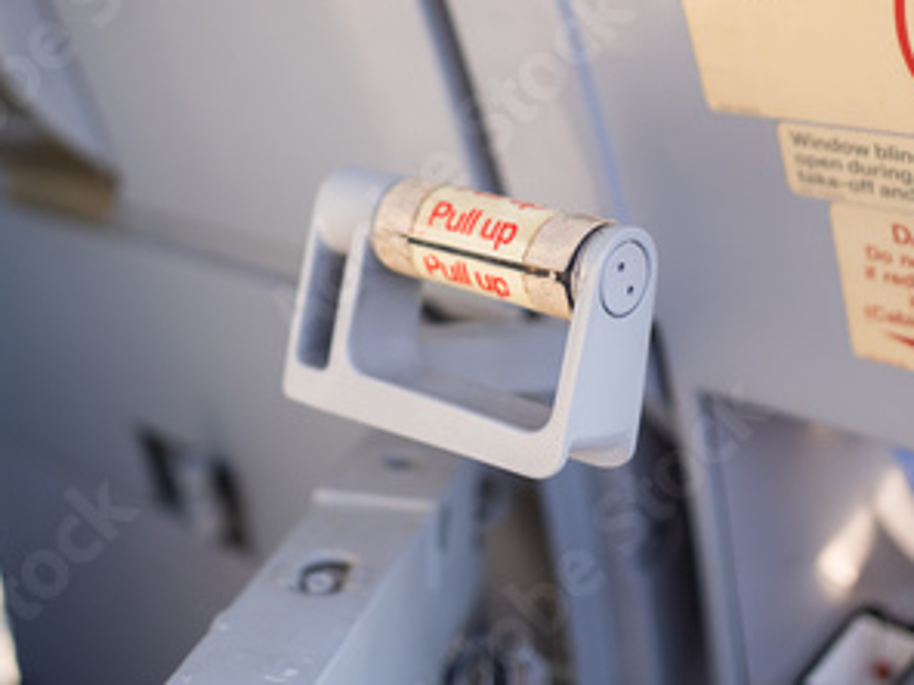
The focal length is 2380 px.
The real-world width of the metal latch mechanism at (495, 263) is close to 5.7 in.
